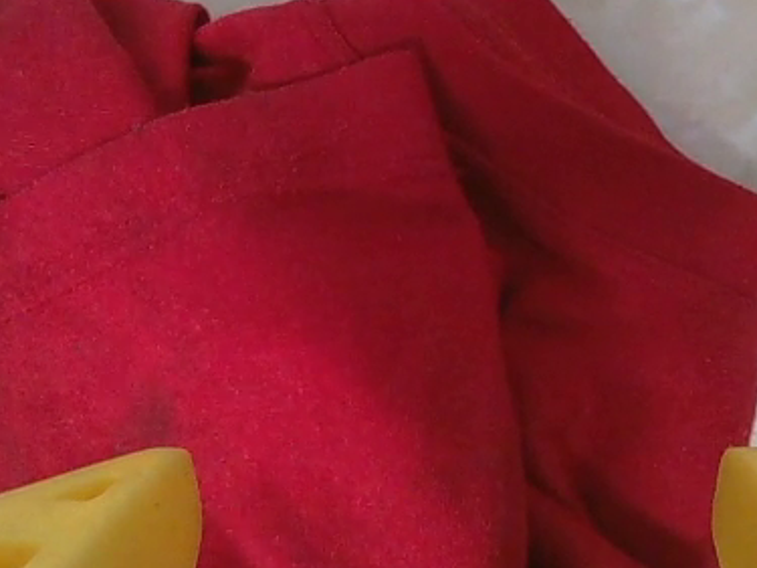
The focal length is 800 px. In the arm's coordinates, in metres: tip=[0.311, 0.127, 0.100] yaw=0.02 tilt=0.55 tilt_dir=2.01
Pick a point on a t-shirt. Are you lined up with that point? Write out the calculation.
T-shirt: pixel (313, 342)
Spot straight below the gripper: (537, 380)
Error right in the picture ≈ -0.040 m
Error up in the picture ≈ 0.009 m
Picture right, in the arm's axes = (cos(yaw), sin(yaw)) = (cos(0.02), sin(0.02)) = (1.000, 0.020)
Picture up, in the arm's axes = (-sin(yaw), cos(yaw)) = (-0.020, 1.000)
Move = error right · picture right + error up · picture up = -0.040 · (1.000, 0.020) + 0.009 · (-0.020, 1.000) = (-0.040, 0.008) m
Target = tip + move = (0.311, 0.127) + (-0.040, 0.008) = (0.271, 0.135) m
Distance to move = √((-0.040)² + 0.008²) = 0.041 m
Lined up (within 0.02 m)? 0.041 ≥ 0.02, so no
